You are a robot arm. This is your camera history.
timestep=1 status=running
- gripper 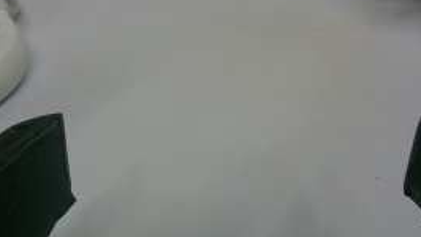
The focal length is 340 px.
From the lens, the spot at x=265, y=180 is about 19 cm away.
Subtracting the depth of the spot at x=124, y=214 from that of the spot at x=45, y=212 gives -9 cm.
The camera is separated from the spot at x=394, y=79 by 26 cm.
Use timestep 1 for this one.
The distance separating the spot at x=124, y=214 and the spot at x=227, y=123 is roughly 8 cm.
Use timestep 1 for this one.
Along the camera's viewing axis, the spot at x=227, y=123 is 22 cm out.
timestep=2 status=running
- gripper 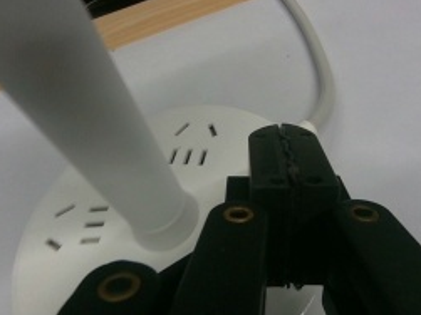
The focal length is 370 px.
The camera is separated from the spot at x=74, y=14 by 7 cm.
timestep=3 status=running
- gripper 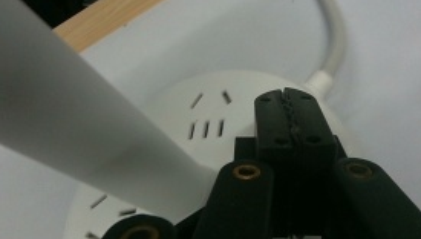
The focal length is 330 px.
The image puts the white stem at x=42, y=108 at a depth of 6 cm.
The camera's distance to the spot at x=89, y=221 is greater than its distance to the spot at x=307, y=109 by 5 cm.
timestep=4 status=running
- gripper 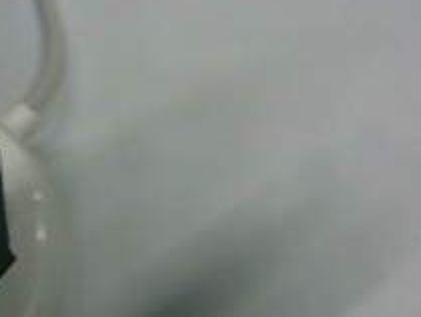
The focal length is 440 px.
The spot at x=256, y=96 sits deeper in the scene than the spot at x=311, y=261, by 3 cm.
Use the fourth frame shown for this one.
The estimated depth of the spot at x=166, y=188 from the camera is 17 cm.
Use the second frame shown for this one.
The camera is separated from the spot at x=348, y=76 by 19 cm.
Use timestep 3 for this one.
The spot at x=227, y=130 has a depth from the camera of 13 cm.
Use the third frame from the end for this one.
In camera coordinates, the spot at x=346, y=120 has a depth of 18 cm.
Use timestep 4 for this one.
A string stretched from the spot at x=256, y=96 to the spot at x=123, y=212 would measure 8 cm.
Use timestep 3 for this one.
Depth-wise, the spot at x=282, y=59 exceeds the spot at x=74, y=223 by 4 cm.
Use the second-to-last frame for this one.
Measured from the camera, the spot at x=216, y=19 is 21 cm away.
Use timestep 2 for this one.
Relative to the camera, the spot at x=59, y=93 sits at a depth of 7 cm.
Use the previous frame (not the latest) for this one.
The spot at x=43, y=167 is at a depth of 21 cm.
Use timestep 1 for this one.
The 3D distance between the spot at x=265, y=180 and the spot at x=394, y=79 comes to 14 cm.
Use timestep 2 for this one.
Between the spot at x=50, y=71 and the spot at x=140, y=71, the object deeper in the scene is the spot at x=140, y=71.
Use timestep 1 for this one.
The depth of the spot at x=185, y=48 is 28 cm.
